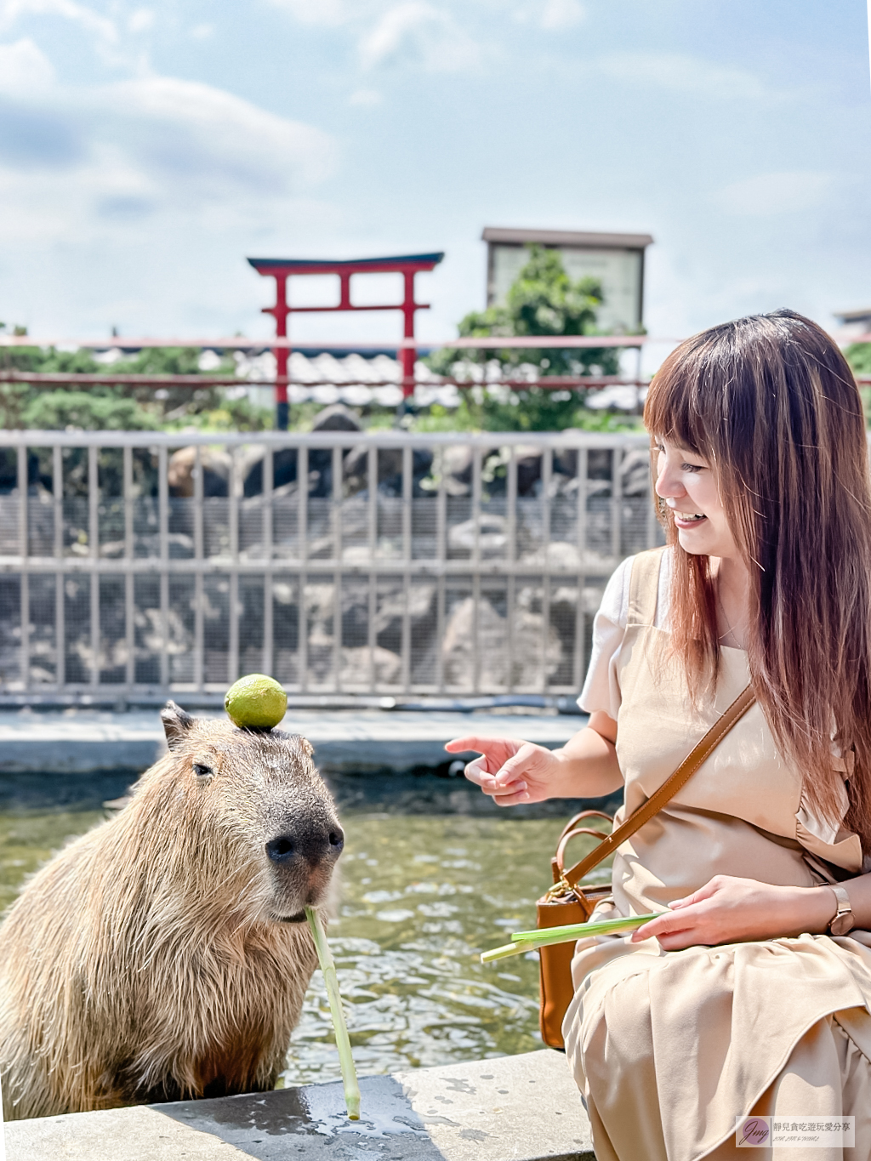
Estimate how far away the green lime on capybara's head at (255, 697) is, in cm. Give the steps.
Endpoints: (224, 701), (287, 701)
True span ≈ 11.8 cm
Span in pixels = 287 − 224 = 63 px
Focal length ≈ 1000 px
Depth = focal length × true span ÷ span in pixels = 1000 × 11.8 ÷ 63 = 187.3 cm
